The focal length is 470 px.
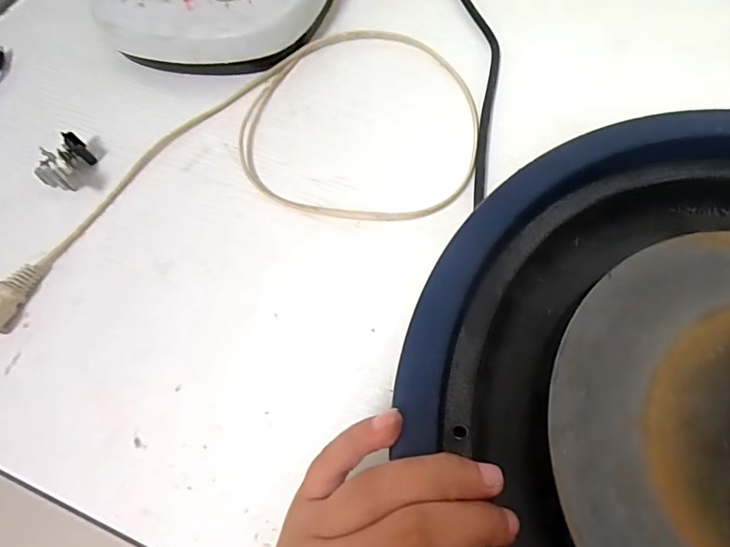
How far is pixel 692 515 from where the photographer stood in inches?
6.27

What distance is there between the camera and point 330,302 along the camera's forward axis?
0.297 meters

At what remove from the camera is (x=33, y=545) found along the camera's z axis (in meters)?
1.298

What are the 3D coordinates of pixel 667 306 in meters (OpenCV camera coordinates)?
(0.129, 0.014, 0.187)

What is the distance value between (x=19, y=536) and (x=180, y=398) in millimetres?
1329

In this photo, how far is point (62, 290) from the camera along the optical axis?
319 millimetres

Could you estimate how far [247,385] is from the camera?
0.923 ft

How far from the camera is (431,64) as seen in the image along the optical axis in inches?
14.12

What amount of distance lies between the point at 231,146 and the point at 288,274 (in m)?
0.120

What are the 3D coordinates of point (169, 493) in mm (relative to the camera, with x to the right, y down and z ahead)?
(-98, 113, 262)

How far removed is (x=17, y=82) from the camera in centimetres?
41.1

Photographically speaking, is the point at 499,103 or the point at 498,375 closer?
the point at 498,375

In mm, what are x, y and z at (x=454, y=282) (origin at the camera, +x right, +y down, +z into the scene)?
(38, 3, 193)

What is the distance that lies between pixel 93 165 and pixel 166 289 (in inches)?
4.95

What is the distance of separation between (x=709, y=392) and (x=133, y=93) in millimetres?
426

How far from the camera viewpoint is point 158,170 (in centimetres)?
35.2

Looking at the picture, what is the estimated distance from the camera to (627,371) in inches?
7.16

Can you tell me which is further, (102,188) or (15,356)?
(102,188)

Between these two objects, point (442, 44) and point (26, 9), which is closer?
point (442, 44)

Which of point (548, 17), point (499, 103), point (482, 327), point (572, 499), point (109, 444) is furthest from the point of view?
point (548, 17)

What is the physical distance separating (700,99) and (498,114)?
150 millimetres

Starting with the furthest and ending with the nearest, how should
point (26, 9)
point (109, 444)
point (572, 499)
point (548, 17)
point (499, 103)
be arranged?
point (26, 9), point (548, 17), point (499, 103), point (109, 444), point (572, 499)

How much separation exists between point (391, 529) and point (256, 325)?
0.166 m
